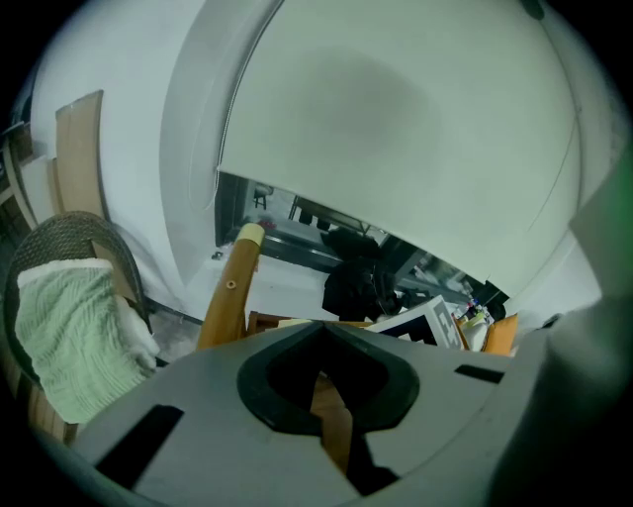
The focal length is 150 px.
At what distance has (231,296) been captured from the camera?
0.341ft

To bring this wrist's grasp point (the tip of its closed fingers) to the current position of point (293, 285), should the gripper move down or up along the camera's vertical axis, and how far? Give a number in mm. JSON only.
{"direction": "down", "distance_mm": 99}

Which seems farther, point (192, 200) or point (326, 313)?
point (326, 313)

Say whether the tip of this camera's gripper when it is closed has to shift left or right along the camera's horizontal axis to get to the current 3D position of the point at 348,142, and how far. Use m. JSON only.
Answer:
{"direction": "right", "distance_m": 0.076}

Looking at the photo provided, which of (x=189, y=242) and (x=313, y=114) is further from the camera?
(x=189, y=242)

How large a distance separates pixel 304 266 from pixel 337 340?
67.1 cm

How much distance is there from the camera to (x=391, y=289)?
2.261ft

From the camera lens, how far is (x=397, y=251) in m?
0.763

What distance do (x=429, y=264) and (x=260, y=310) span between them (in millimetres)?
1508

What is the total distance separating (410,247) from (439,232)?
170 millimetres

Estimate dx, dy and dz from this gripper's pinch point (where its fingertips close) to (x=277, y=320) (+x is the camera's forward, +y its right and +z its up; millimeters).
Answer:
(105, -71, -54)

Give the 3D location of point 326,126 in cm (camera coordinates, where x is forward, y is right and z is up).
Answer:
(33.1, 2.3, 33.5)

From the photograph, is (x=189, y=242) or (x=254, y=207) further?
(x=254, y=207)

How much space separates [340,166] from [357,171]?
52mm

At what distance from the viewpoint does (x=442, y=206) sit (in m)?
0.455

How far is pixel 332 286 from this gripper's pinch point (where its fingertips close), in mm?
559

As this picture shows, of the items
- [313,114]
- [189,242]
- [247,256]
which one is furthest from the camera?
[189,242]

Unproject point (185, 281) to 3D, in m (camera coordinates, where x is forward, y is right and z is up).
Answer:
(0.419, -0.468, -0.109)

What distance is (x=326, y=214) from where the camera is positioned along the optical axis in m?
1.284

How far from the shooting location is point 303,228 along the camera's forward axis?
104.4cm

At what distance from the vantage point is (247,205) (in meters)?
0.836

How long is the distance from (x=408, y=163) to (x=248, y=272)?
0.515 m

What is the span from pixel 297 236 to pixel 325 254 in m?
0.200

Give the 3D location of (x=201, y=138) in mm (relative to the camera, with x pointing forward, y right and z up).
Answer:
(261, -292, 283)

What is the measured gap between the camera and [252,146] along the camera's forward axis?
356mm

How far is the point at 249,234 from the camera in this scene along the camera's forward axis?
15.3cm

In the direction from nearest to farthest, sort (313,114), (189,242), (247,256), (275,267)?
(247,256)
(313,114)
(189,242)
(275,267)
